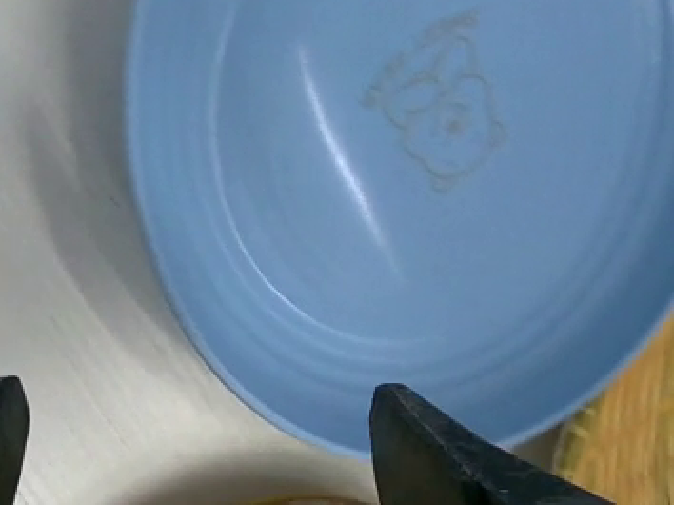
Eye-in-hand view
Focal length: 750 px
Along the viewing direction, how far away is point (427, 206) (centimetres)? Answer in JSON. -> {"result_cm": 24.0}
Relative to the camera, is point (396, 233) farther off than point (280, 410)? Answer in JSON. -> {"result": true}
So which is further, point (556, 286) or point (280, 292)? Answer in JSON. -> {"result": "point (556, 286)"}
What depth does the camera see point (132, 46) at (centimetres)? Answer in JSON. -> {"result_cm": 18.0}
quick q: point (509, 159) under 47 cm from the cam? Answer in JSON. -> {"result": true}
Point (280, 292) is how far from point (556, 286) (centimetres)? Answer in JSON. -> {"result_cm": 10.6}
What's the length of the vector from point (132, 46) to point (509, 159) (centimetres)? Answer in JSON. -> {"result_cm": 12.8}
